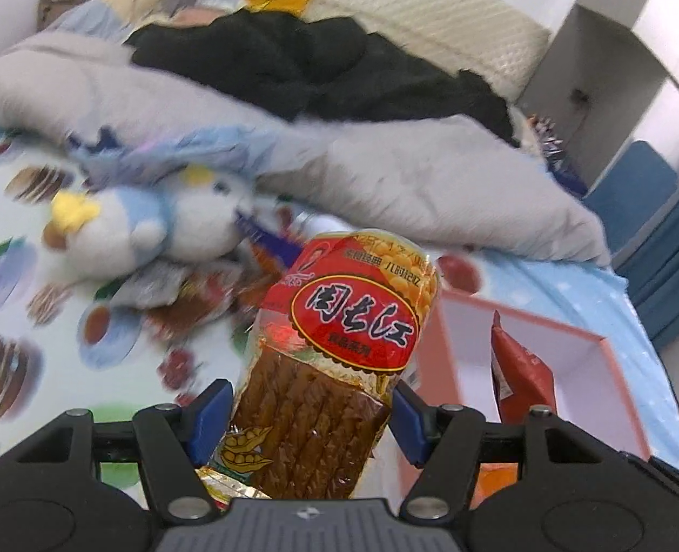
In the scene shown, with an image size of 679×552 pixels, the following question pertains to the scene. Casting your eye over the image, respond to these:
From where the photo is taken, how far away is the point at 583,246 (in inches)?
33.80

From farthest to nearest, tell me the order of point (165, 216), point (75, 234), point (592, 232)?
point (592, 232)
point (165, 216)
point (75, 234)

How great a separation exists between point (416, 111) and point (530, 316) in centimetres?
54.1

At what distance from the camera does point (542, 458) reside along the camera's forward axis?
72 millimetres

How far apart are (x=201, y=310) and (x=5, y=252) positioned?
274 millimetres

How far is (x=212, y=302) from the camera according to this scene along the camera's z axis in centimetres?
41.2

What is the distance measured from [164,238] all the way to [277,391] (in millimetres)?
326

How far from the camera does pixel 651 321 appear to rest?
6.263ft

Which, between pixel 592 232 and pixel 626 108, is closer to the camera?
pixel 592 232

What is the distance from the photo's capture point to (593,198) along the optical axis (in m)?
1.751

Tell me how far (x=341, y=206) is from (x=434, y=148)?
0.285 m

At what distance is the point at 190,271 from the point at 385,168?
1.294 ft

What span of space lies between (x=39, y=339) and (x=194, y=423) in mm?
354

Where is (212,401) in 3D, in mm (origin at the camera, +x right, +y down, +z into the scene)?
(-39, 38, 115)

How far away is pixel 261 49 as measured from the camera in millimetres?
651

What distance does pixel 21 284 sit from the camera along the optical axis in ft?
1.166

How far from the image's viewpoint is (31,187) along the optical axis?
449mm

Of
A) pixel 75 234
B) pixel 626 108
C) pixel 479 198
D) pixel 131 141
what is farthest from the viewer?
pixel 626 108

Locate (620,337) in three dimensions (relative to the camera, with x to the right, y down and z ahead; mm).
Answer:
(678, 136, 790)

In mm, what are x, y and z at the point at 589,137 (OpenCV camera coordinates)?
(1367, -760, 1793)

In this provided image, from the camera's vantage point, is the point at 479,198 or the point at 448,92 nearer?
the point at 479,198

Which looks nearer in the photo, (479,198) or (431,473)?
(431,473)

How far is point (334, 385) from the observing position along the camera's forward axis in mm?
137
